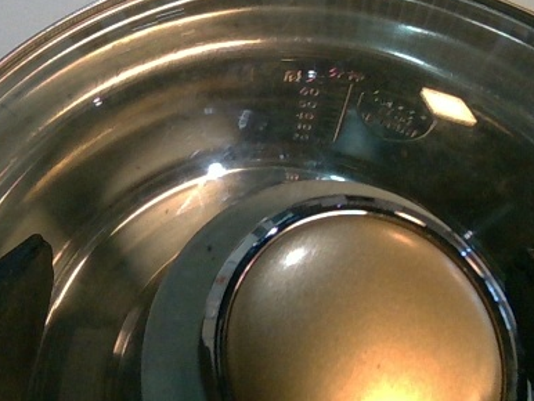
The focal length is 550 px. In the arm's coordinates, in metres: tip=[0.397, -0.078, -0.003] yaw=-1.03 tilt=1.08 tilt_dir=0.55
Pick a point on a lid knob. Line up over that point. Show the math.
Lid knob: at (367, 360)
Spot straight below the gripper: (275, 260)
Error right in the image ≈ 0.010 m
Error up in the image ≈ -0.021 m
Image right, in the arm's axes = (cos(yaw), sin(yaw)) = (cos(-1.03), sin(-1.03)) = (0.515, -0.857)
Image up, in the arm's axes = (-sin(yaw), cos(yaw)) = (0.857, 0.515)
Move = error right × image right + error up × image up = 0.010 × (0.515, -0.857) + (-0.021) × (0.857, 0.515) = (-0.013, -0.019) m
Target = tip + move = (0.397, -0.078) + (-0.013, -0.019) = (0.384, -0.097) m
Length of the move = √((-0.013)² + (-0.019)²) = 0.023 m
Lined up before the move (within 0.02 m)? 0.023 ≥ 0.02, so no
